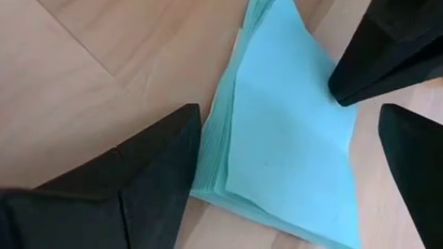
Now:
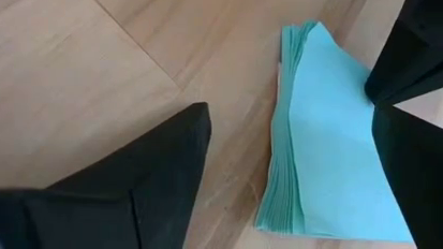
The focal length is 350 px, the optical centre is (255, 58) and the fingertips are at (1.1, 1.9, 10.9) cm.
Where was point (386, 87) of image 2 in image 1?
[351, 83]
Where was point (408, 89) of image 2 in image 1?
[373, 86]
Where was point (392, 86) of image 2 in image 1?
[356, 82]
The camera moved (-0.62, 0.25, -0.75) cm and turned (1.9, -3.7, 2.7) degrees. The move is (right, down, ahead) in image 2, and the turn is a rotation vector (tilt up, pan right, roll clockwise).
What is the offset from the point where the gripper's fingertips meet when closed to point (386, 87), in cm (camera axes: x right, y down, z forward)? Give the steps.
Match in image 1: (351, 83)
Lens distortion: small
With the camera's turn undone = (351, 83) rotated by (-1.9, 3.7, -2.7) degrees = (377, 90)
Parallax in x = 377 - 386 = -9 px, too small to triangulate
Depth ~ 13.7 cm
Right of the camera = (x - centre x) * depth / focal length = (386 - 255) * 13.7 / 350 = 5.1 cm
Down from the camera = (y - centre y) * depth / focal length = (87 - 58) * 13.7 / 350 = 1.1 cm
Offset = (right, down, depth) - fingertips = (5.1, 1.1, 13.7) - (1.1, 1.9, 10.9) = (4.0, -0.8, 2.8) cm
Is that point where the fingertips would close? no
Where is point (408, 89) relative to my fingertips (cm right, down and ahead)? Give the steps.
Match in image 1: (373, 86)
Lens distortion: small
With the camera's turn undone = (373, 86) rotated by (-1.9, 3.7, -2.7) degrees = (401, 92)
Parallax in x = 401 - 408 = -7 px, too small to triangulate
Depth ~ 14.0 cm
Right of the camera = (x - centre x) * depth / focal length = (408 - 255) * 14.0 / 350 = 6.1 cm
Down from the camera = (y - centre y) * depth / focal length = (89 - 58) * 14.0 / 350 = 1.2 cm
Offset = (right, down, depth) - fingertips = (6.1, 1.2, 14.0) - (1.1, 1.9, 10.9) = (5.0, -0.7, 3.1) cm
Is that point where the fingertips would close? no
